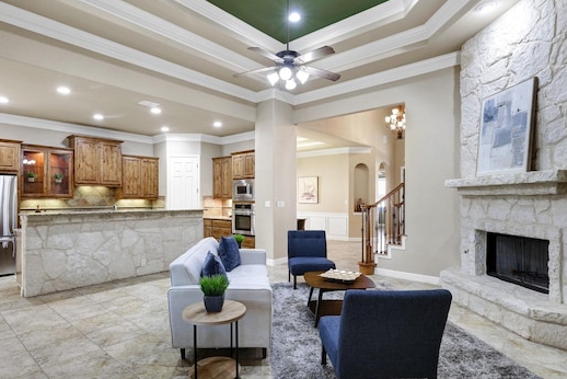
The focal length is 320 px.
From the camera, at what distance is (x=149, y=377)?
2.35 meters

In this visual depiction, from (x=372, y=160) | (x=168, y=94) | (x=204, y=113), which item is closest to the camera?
(x=168, y=94)

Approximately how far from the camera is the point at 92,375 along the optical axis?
236 centimetres

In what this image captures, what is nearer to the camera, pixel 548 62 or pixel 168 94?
pixel 548 62

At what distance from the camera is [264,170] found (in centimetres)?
639

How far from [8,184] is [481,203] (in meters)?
7.51

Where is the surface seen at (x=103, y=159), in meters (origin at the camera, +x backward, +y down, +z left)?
(-7.28, -0.70, 4.24)

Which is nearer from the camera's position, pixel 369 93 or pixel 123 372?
pixel 123 372

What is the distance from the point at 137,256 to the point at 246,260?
89.3 inches

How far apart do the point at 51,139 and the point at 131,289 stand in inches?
171

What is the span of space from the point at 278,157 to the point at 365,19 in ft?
9.20

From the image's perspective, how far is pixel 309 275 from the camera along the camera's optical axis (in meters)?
3.64

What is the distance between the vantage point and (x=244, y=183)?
7898 mm

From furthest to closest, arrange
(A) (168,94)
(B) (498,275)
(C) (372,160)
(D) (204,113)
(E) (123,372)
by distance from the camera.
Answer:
1. (C) (372,160)
2. (D) (204,113)
3. (A) (168,94)
4. (B) (498,275)
5. (E) (123,372)

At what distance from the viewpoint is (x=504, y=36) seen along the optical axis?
3.87m

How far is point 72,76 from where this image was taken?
13.4 ft

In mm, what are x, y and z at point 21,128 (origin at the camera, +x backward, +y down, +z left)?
(-6209, -1232, 5332)

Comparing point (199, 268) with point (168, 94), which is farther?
point (168, 94)

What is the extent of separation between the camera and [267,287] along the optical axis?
8.91 ft

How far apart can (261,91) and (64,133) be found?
449 centimetres

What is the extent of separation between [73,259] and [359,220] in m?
8.05

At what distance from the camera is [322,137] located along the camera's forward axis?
832cm

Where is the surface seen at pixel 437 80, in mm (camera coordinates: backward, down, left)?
(-5094, -1664, -2338)
